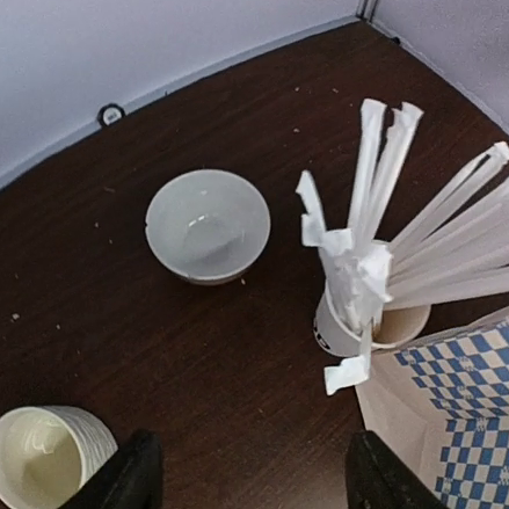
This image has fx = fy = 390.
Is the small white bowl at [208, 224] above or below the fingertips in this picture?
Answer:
In the picture, the small white bowl at [208, 224] is above the fingertips.
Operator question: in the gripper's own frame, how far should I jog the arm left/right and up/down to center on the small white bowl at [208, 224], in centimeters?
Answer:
You'd move 5.0 cm to the left and 5.7 cm down.
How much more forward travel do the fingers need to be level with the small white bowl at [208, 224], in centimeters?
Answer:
31.9 cm forward.
